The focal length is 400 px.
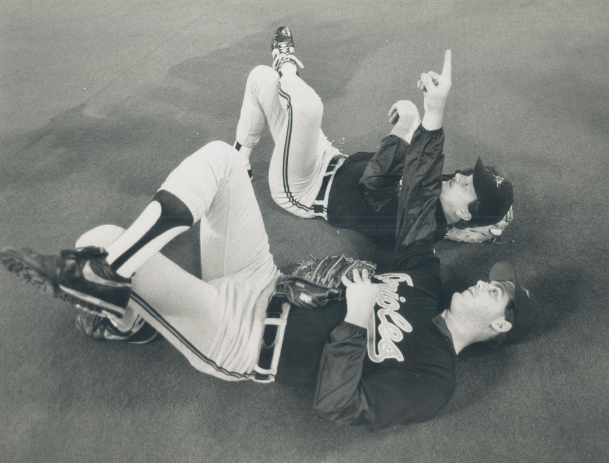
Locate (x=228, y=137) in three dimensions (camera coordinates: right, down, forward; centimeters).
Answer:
(-46, -57, 245)

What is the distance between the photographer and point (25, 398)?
1557 millimetres

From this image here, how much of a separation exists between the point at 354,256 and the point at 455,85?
1.60 metres

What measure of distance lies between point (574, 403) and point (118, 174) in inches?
94.9

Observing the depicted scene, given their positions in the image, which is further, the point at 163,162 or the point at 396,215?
the point at 163,162

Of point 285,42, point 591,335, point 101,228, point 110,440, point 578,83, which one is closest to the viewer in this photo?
point 101,228

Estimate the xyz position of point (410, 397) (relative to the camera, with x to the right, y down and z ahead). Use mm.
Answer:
(332, 521, 1271)

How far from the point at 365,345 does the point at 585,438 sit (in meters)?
1.03

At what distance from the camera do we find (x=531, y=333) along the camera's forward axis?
1.80 m

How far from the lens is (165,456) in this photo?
1.50m

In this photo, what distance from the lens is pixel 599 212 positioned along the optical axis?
2156 millimetres

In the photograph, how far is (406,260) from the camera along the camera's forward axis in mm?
1640

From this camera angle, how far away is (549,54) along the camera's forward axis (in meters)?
3.05

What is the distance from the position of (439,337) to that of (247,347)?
674mm

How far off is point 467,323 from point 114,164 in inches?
77.6

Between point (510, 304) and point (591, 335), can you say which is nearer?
point (510, 304)

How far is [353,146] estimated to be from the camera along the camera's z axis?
8.09 feet

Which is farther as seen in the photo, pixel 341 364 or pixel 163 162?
pixel 163 162

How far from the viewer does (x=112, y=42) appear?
313cm

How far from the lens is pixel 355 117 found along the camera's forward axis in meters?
2.62

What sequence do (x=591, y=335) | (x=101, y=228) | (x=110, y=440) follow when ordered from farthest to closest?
(x=591, y=335)
(x=110, y=440)
(x=101, y=228)

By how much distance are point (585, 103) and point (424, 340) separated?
90.4 inches

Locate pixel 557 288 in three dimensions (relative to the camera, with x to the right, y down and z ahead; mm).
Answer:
(1204, 270, 1929)
